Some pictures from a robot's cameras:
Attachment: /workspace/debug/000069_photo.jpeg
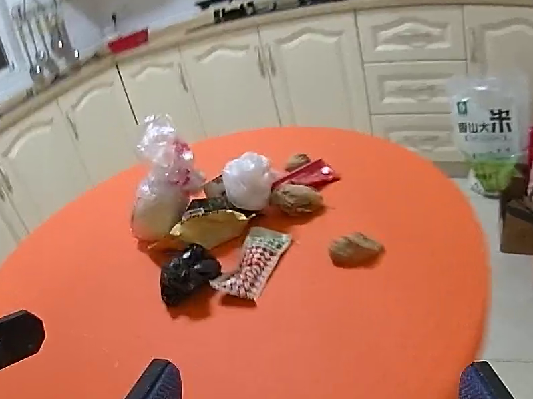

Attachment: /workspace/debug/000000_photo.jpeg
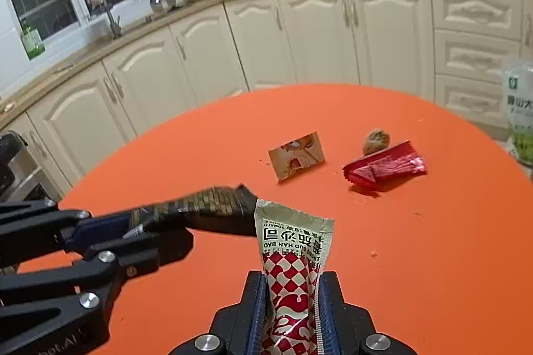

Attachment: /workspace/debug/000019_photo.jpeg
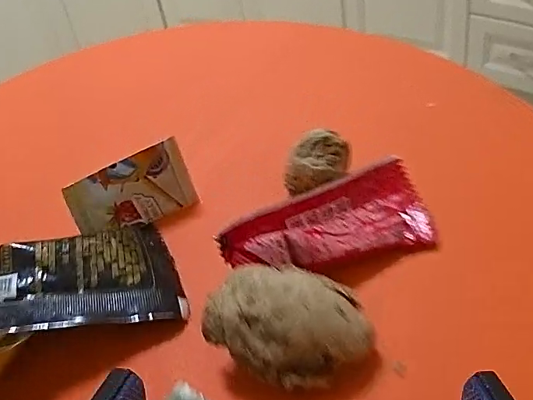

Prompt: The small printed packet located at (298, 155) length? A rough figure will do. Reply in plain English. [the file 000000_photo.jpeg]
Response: Judging from the image, the small printed packet located at (298, 155) is about 52 mm long.

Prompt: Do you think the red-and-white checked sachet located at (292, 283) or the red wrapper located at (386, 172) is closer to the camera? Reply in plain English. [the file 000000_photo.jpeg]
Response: In the depth comparison of the red-and-white checked sachet located at (292, 283) and the red wrapper located at (386, 172), the closer one is the red-and-white checked sachet.

